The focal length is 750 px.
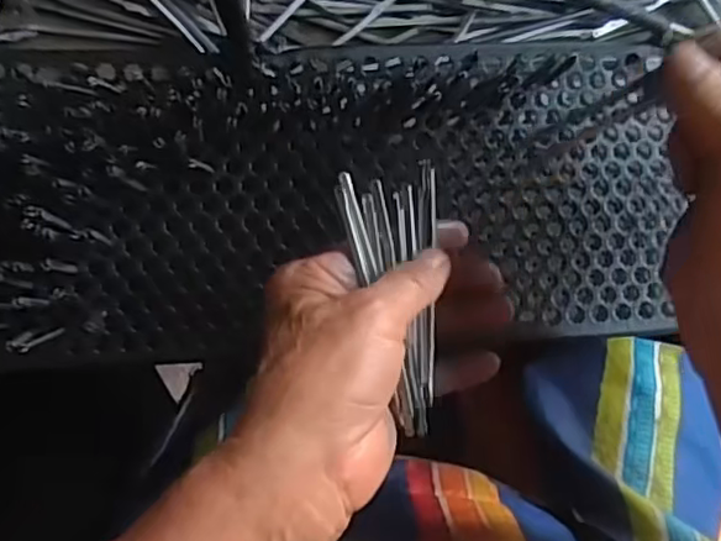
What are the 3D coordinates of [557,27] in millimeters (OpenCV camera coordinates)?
(117, -144, 440)

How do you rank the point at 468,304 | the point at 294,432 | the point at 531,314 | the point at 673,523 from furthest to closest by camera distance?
the point at 673,523 → the point at 531,314 → the point at 468,304 → the point at 294,432

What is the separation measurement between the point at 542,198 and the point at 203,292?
172mm

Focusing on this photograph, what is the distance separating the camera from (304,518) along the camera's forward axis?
25.9 centimetres

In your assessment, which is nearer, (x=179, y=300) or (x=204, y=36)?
(x=179, y=300)

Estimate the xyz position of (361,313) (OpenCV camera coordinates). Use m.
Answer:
(0.000, 0.016, 0.273)

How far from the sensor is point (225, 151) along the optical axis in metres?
0.357

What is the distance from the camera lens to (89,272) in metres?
0.352

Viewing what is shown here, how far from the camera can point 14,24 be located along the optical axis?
43.5 cm

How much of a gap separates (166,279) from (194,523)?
142 mm

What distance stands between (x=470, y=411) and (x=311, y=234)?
0.186 m

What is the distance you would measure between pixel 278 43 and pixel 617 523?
1.116 ft

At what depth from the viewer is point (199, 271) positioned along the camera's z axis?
35.8 centimetres

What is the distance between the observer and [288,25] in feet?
1.430

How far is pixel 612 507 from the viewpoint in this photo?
0.425 metres

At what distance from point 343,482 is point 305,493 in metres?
0.015

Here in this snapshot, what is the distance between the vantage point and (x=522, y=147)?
36.7cm

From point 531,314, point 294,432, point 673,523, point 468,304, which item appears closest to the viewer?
point 294,432

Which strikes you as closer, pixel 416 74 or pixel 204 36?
pixel 416 74

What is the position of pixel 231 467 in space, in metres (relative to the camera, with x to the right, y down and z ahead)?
(-0.043, 0.066, 0.252)

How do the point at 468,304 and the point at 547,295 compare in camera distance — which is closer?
the point at 468,304

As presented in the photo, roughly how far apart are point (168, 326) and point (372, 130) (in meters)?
0.135

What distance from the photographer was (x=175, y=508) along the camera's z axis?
0.251 metres
